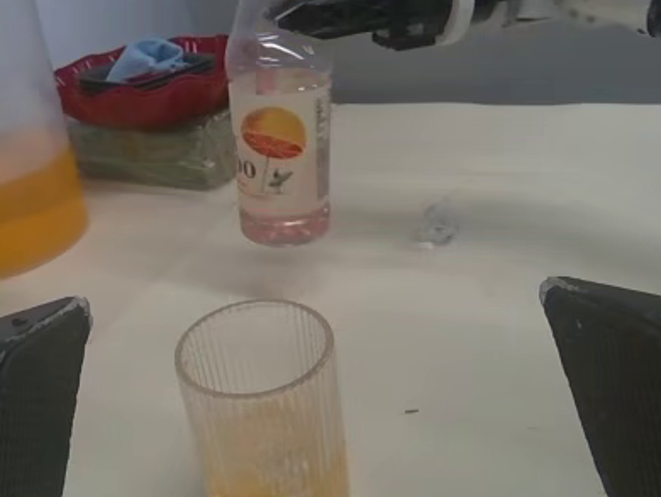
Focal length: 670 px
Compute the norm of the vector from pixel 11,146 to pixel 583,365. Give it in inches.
roughly 20 inches
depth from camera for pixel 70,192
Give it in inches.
roughly 22 inches
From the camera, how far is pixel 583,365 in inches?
roughly 4 inches
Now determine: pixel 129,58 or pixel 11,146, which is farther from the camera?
pixel 129,58
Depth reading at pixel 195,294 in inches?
roughly 20 inches
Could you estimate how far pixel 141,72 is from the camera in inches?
roughly 27 inches
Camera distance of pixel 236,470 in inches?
roughly 11 inches
